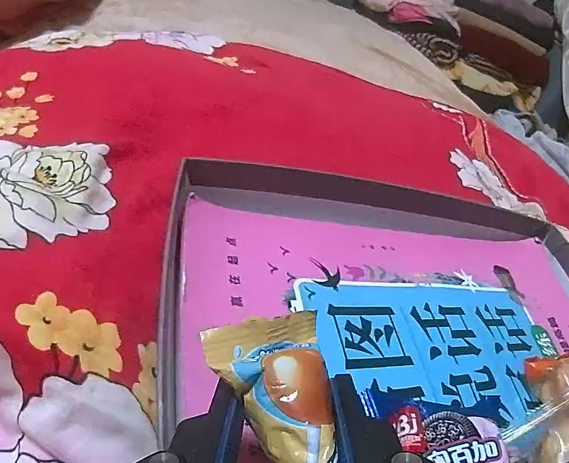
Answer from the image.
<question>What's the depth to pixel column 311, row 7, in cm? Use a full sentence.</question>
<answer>Pixel column 311, row 7 has a depth from the camera of 126.4 cm.</answer>
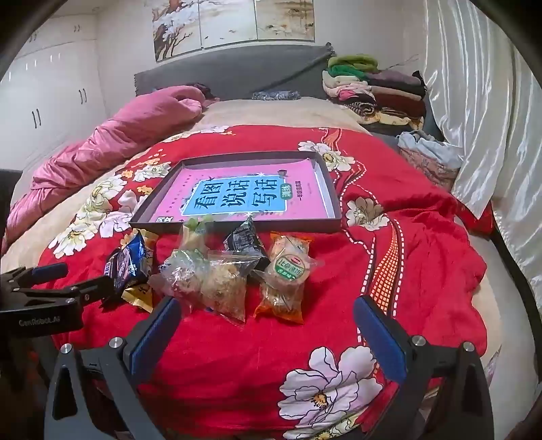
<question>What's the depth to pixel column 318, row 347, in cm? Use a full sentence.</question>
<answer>Pixel column 318, row 347 has a depth from the camera of 16.3 cm.</answer>
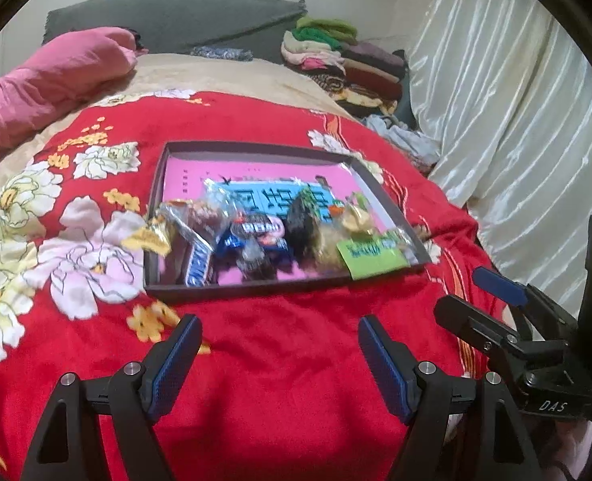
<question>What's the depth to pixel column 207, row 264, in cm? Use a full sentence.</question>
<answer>Pixel column 207, row 264 has a depth from the camera of 18.9 cm.</answer>
